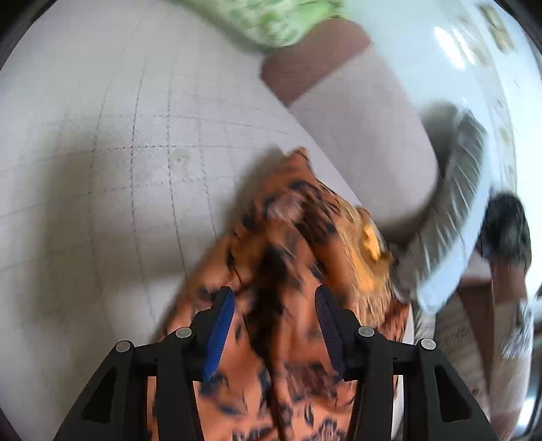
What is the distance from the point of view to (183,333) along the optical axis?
0.067 metres

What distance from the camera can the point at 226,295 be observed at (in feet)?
0.325

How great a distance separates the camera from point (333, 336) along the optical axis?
7.1 centimetres

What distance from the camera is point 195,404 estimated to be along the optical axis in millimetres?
40

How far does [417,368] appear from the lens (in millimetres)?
46

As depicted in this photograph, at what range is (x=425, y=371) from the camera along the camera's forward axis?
0.041 m

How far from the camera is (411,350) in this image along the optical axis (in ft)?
0.182

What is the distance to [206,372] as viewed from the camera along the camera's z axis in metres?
0.055

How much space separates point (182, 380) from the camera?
0.045 m
